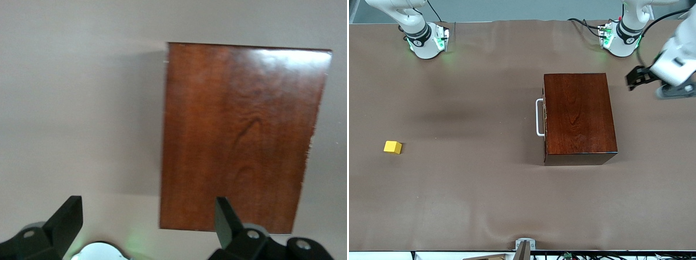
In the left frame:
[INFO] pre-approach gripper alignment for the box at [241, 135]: 145 millimetres right / 22 millimetres up
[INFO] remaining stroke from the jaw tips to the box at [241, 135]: 223 millimetres
